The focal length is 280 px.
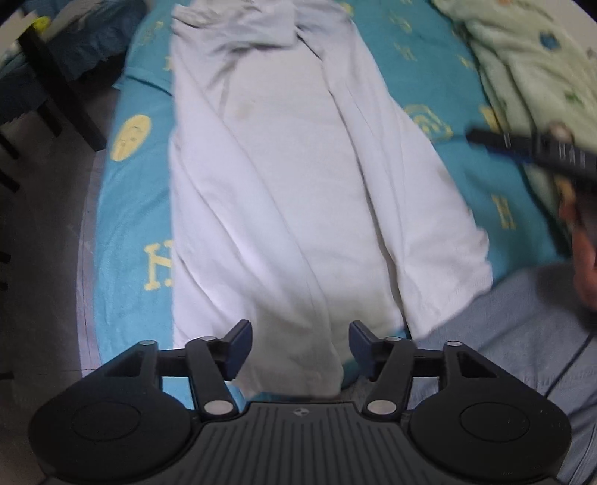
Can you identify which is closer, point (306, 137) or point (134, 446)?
point (134, 446)

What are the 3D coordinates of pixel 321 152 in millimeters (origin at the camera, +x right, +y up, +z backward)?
(22, 114, -279)

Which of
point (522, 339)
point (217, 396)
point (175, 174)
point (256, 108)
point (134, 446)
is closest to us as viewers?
point (134, 446)

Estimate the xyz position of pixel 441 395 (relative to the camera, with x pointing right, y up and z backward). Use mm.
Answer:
(37, -36, -60)

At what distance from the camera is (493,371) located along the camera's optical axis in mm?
68

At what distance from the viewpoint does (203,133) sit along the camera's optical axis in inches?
9.91

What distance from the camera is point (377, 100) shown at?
28.5cm

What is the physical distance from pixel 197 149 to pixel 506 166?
440 millimetres

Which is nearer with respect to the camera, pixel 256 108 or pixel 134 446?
pixel 134 446

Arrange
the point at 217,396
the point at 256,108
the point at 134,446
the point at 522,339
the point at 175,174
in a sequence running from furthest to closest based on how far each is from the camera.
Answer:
the point at 256,108 > the point at 175,174 > the point at 522,339 > the point at 217,396 > the point at 134,446

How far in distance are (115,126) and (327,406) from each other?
0.464 m

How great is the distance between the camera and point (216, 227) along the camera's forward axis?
0.231 metres

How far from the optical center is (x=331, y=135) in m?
0.285

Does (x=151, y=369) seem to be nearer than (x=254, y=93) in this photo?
Yes

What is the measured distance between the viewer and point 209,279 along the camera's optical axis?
230 mm

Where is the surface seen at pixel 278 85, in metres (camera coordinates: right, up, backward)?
(-0.029, 0.225, -0.306)

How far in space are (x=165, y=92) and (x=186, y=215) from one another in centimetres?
23.2

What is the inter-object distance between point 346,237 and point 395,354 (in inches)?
6.98

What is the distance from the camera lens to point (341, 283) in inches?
9.85

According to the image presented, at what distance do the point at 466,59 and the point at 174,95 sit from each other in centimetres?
61.2

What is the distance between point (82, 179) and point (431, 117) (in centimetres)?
102.0

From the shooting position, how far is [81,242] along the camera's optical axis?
25.95 inches

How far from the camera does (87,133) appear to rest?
2.127ft
